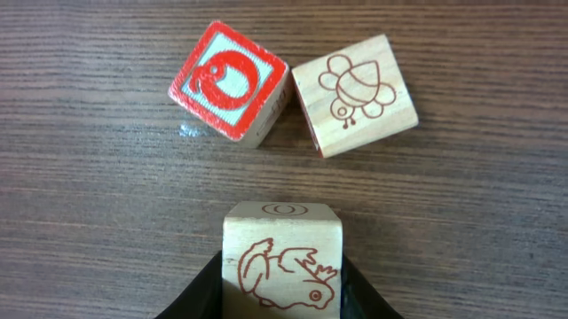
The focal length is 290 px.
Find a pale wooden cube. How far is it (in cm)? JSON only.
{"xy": [282, 236], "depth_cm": 7.2}
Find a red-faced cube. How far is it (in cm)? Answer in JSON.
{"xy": [232, 85], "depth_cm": 9.1}
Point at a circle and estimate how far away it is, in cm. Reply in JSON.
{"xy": [314, 293], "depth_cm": 7.3}
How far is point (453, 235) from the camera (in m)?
0.111
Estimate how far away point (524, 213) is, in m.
0.109
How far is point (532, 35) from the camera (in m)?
0.110
